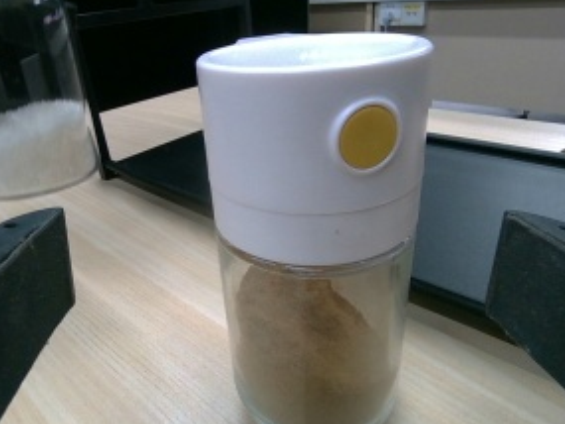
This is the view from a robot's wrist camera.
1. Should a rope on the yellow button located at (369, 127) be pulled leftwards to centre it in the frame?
yes
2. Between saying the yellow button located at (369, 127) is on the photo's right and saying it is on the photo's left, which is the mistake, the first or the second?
the second
